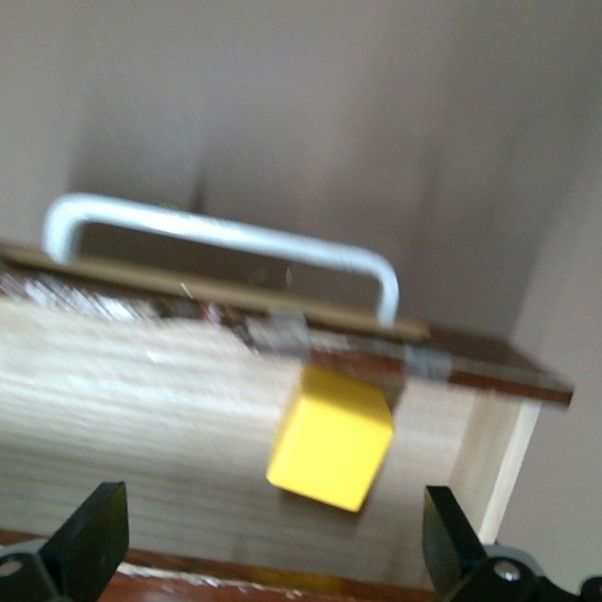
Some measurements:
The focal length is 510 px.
To reach the handle, the hand has to go left.
To reach the yellow block, the hand has to go right.
To face the handle head-on, the arm should shift in its camera frame up.
